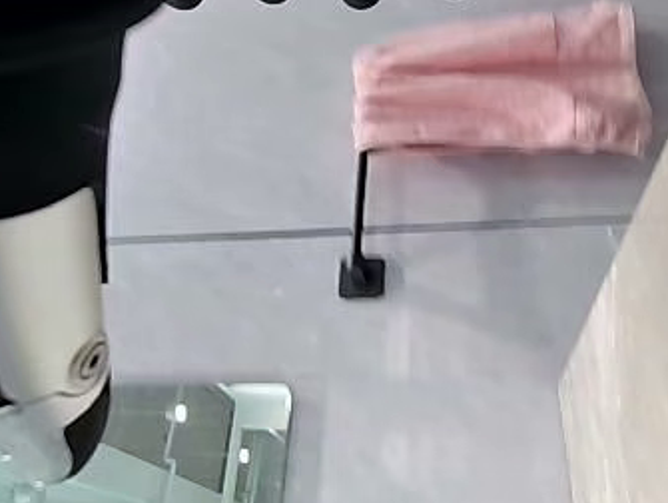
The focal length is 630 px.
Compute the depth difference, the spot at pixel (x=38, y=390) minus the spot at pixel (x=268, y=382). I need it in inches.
Depth difference is -26.8 inches.
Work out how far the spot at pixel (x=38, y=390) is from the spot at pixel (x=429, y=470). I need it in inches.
Approximately 25.4 inches.
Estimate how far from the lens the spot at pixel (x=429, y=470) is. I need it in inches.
Depth: 26.9 inches.
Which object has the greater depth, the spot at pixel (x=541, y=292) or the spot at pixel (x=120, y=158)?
The spot at pixel (x=120, y=158), by depth.
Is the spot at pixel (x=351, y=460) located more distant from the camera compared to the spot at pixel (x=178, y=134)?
nope
